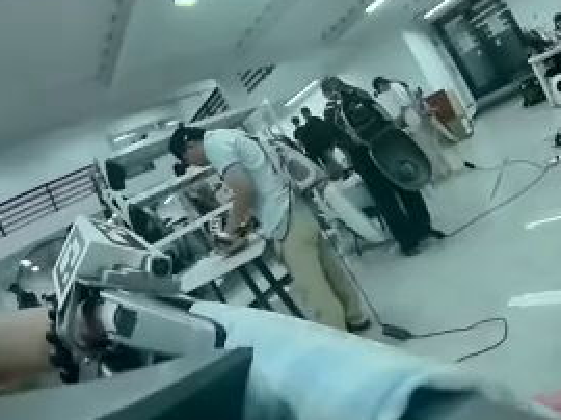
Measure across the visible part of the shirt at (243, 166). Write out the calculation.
True size ≈ 52.4 cm
Endpoints: (216, 130), (285, 221)
Size in the image = √((285 − 216)² + (221 − 130)²) = 114 px
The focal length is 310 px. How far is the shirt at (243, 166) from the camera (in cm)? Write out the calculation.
Distance from the camera = focal length × true size / size in the image = 310 × 52.4 / 114 = 142.5 cm
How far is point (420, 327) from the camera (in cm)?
139.0
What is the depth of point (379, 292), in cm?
195.7
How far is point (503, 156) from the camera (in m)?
2.803
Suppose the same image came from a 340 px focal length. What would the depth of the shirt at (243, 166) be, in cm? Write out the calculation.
Distance from the camera = focal length × true size / size in the image = 340 × 52.4 / 114 = 156.3 cm
